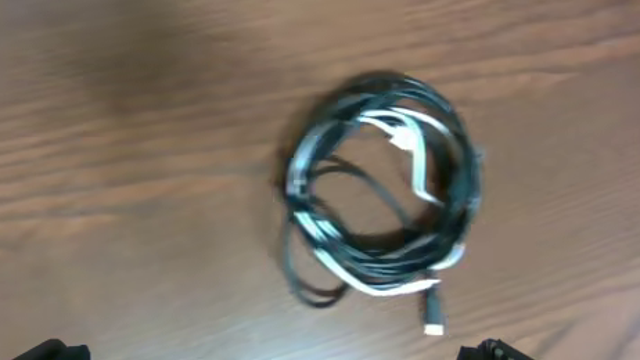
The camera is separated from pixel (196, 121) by 0.311 metres.
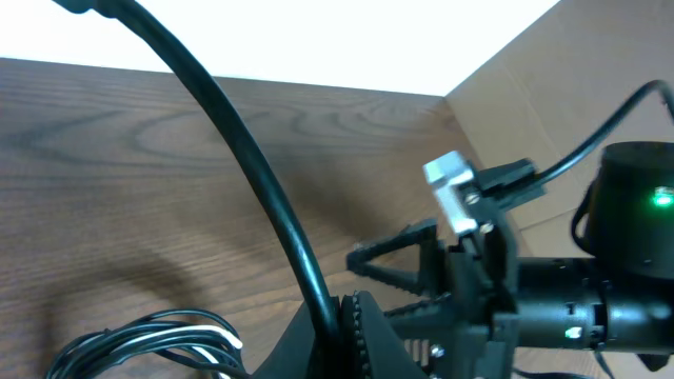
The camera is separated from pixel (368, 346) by 0.064 metres.
